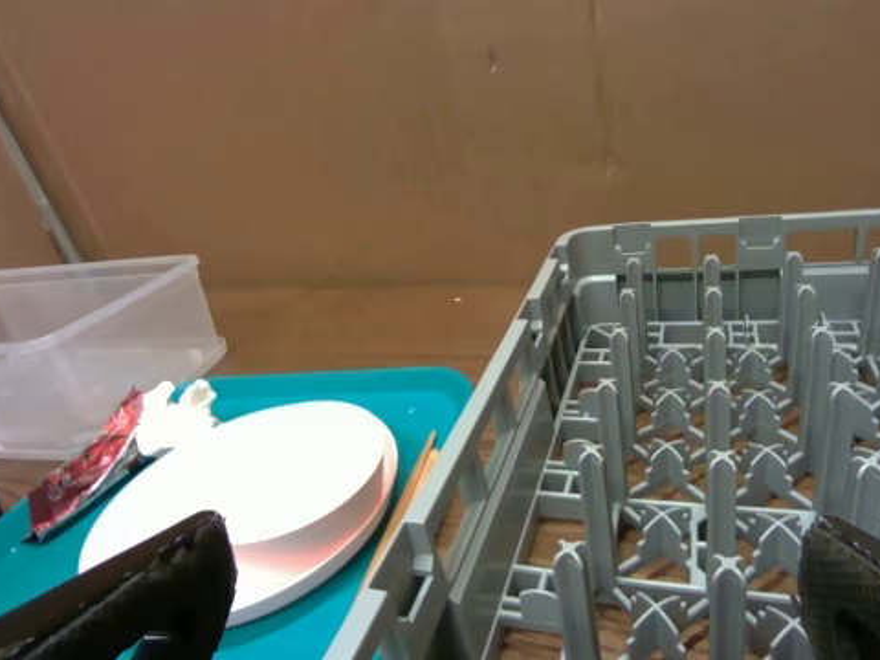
Question: If we only count the gripper's forward direction, how far is the red wrapper at 98,468 from the fingertips? Reply in plain English.
Answer: 26.6 cm from the fingertips.

Question: What's the left-right separation from the fingertips to the red wrapper at 98,468? Reply in plain English.
Answer: 29.7 cm left, roughly.

